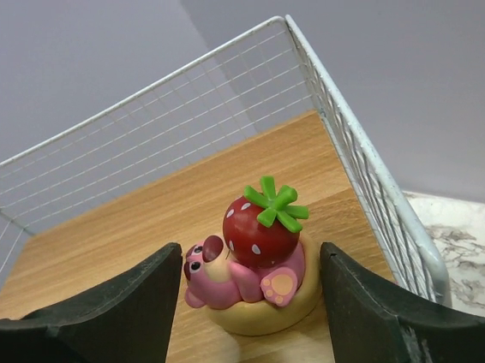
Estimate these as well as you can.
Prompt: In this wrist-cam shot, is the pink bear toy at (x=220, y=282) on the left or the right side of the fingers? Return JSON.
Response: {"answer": "left"}

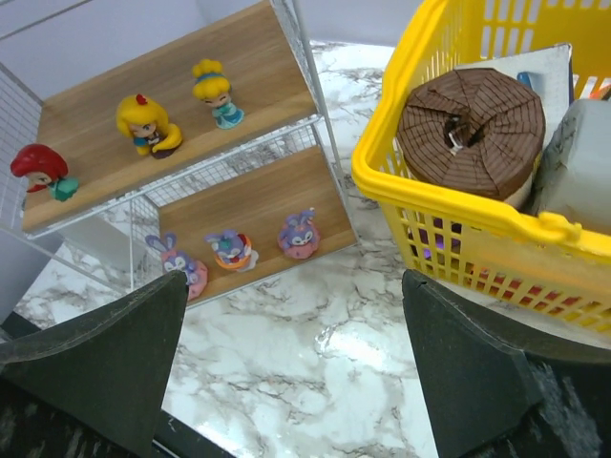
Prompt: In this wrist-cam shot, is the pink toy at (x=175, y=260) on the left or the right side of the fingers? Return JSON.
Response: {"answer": "left"}

